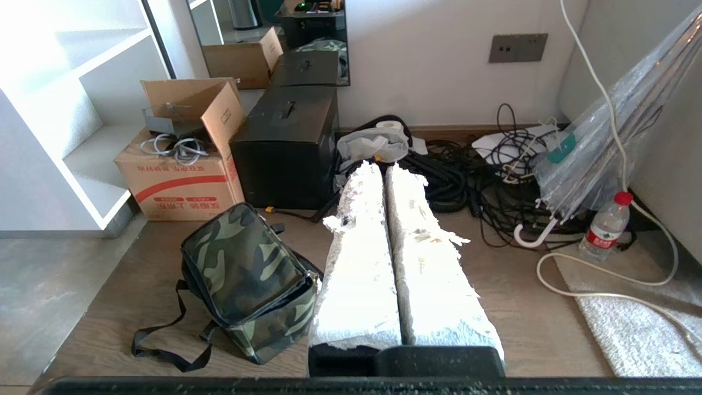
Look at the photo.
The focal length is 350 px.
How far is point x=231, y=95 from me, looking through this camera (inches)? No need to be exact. 41 inches.
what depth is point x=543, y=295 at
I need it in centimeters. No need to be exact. 85 centimeters.
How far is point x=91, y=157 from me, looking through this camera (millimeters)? 1197 millimeters.
